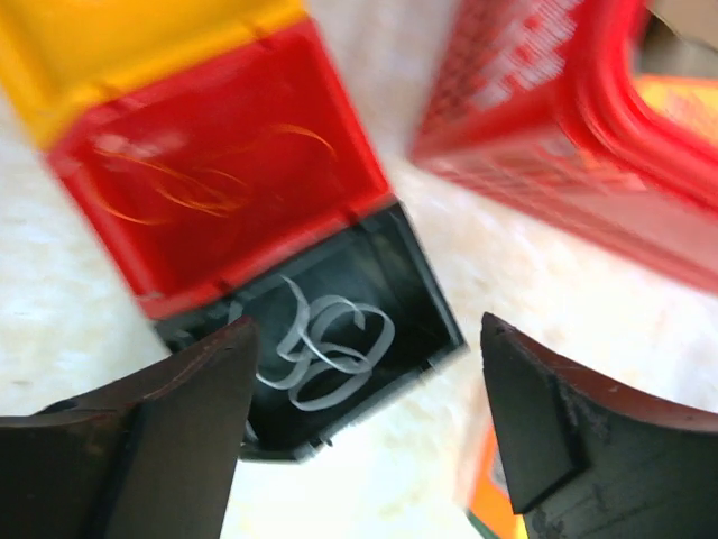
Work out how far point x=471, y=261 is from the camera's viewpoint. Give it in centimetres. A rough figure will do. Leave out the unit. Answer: 40
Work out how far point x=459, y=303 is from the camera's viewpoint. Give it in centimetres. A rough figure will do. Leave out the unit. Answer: 40
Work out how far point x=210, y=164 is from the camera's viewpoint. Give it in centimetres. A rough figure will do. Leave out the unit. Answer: 32
